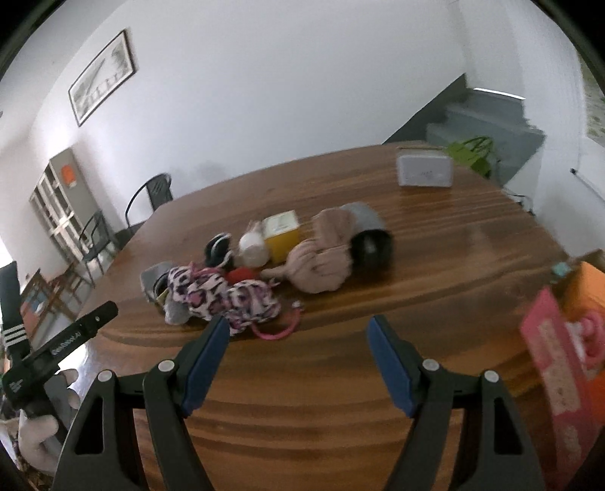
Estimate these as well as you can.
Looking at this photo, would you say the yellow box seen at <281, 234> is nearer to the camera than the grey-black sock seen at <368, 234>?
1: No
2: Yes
1: No
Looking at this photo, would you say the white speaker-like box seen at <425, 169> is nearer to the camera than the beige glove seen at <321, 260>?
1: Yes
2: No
2: No
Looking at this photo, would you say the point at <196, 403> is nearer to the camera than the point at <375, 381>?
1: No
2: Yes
2: Yes
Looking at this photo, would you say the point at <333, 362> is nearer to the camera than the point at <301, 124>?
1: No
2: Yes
2: Yes
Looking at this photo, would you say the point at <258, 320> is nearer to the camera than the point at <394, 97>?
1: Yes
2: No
1: Yes
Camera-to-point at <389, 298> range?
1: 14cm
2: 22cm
2: 22cm
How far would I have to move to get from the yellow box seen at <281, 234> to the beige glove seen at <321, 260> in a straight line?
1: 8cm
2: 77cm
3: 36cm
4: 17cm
1: 8cm
